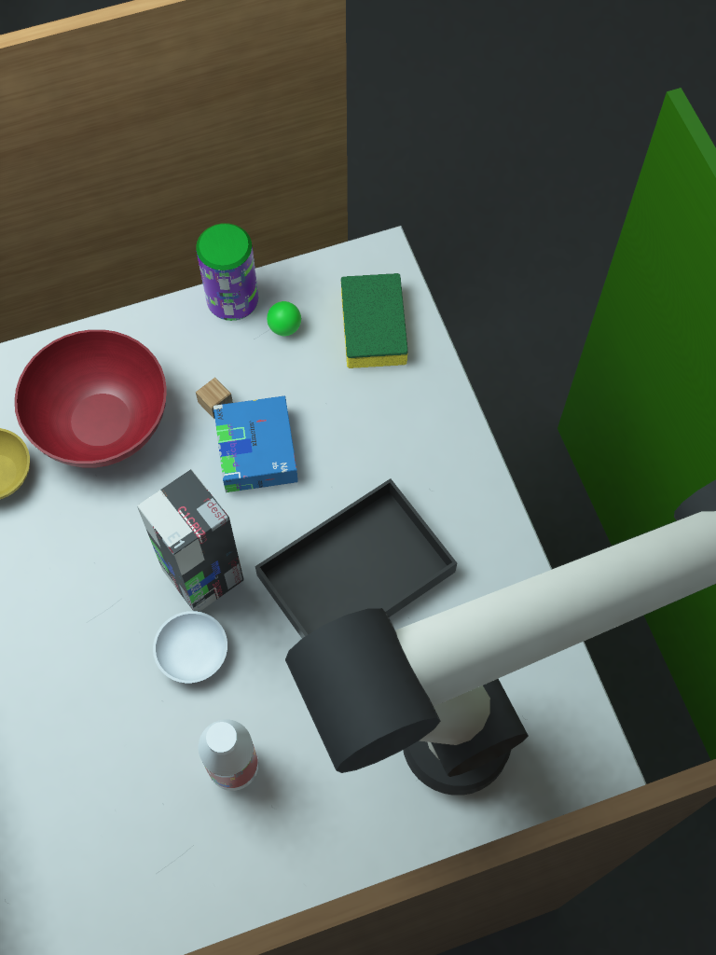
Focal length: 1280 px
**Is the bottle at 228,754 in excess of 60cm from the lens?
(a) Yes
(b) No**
a

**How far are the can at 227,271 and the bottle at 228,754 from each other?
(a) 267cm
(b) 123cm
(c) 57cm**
c

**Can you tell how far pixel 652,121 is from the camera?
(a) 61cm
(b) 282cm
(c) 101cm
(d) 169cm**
b

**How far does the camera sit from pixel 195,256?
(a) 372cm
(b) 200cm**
b

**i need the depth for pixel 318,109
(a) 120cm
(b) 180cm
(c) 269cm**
b

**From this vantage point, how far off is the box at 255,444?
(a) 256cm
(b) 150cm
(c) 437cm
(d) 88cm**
b

